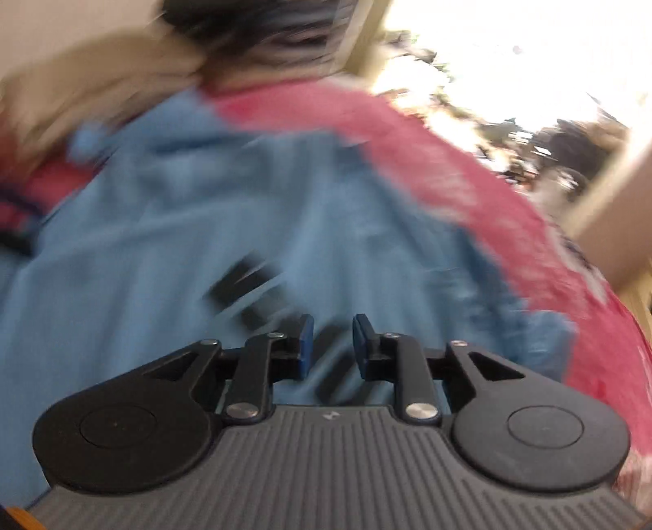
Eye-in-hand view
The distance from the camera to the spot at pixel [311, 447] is 0.048 m.
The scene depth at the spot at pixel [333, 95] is 0.450 m.
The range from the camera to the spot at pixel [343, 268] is 0.216 m.
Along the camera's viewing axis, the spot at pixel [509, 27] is 1.878 m out.
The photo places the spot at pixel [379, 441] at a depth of 0.050 m.
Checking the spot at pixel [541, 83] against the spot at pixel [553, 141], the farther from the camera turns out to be the spot at pixel [541, 83].
